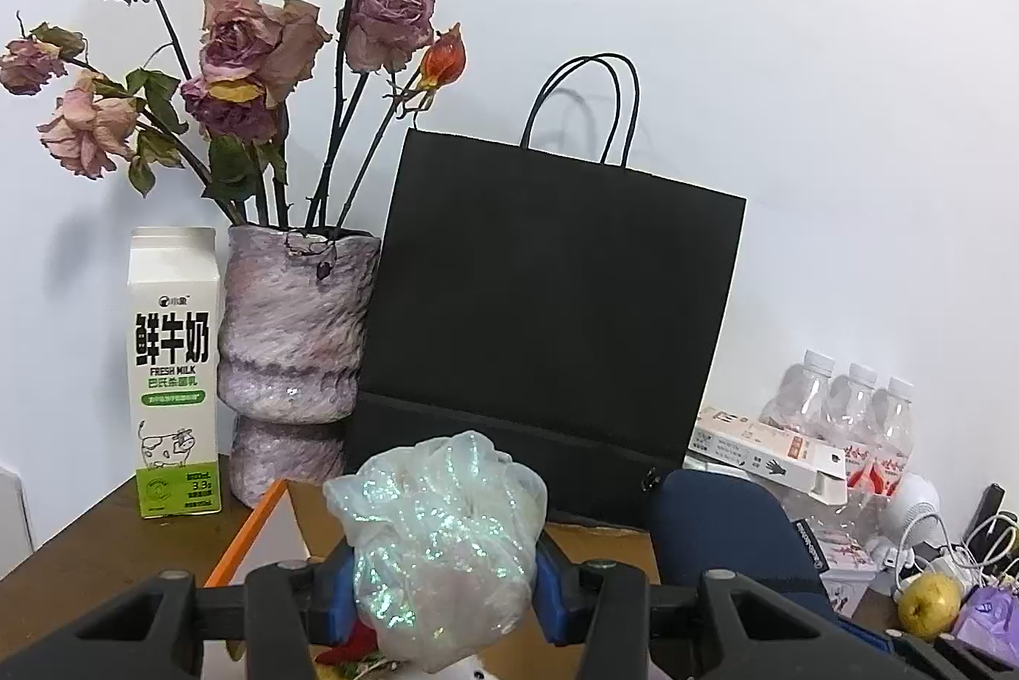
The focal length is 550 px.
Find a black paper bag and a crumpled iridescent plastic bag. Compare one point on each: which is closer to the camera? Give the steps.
Black paper bag: pixel (554, 329), depth: about 37.3 cm
Crumpled iridescent plastic bag: pixel (440, 542), depth: about 12.0 cm
Depths: 12.0 < 37.3
Answer: crumpled iridescent plastic bag
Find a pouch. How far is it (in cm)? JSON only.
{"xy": [723, 533], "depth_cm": 17.3}
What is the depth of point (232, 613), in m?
0.092
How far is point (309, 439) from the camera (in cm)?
43.0
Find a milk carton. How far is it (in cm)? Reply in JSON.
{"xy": [173, 372], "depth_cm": 37.1}
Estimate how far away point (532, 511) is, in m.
0.130
